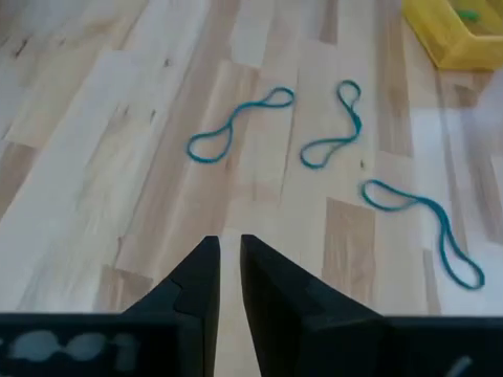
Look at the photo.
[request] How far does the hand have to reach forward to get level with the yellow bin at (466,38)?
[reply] Around 32.0 centimetres to go.
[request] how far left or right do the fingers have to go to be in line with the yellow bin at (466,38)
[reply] 28.7 centimetres to the right, more or less.
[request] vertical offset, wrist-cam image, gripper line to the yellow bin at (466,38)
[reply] Roughly 9.0 centimetres up.
